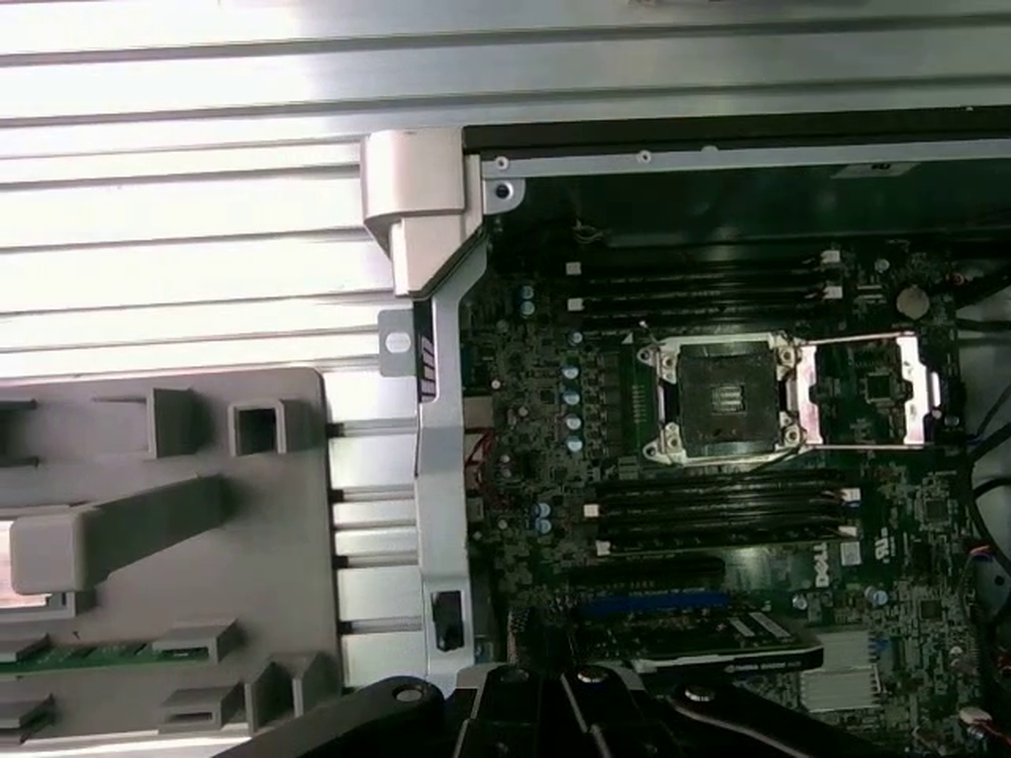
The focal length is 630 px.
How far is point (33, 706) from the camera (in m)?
0.355
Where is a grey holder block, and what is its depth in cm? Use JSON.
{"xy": [65, 551], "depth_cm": 23.2}
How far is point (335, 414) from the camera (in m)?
0.380
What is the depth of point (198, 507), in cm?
34.5
